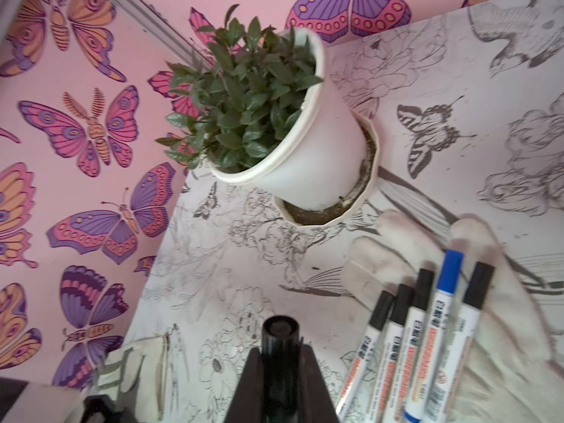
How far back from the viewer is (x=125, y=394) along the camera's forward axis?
1.703 feet

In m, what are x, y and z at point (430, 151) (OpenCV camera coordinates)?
(0.161, -0.061, 0.289)

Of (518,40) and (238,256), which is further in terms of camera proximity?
(238,256)

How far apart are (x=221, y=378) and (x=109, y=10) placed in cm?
69.7

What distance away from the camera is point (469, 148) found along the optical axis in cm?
26.5

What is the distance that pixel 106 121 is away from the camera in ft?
1.891

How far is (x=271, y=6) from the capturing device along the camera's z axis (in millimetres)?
443

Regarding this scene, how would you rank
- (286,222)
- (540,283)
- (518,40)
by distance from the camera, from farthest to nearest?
(286,222) > (518,40) > (540,283)

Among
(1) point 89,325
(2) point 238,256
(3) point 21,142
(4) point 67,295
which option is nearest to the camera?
(2) point 238,256

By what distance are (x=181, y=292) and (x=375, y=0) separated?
551 millimetres

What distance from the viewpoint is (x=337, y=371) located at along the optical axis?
0.282 meters

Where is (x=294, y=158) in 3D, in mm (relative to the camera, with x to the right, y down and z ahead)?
(11, -46, 244)

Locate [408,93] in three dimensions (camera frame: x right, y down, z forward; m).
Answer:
(0.155, -0.135, 0.327)

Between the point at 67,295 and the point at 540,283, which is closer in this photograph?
the point at 540,283

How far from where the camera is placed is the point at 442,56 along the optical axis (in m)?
0.313

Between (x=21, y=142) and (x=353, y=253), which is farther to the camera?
(x=21, y=142)

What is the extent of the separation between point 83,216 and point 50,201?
0.063 meters

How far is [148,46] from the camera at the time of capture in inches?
23.95

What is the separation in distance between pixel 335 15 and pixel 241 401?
483 mm

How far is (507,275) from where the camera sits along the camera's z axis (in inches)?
8.47

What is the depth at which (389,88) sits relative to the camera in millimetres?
347

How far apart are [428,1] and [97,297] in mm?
825

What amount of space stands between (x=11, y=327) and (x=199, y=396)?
0.453 meters
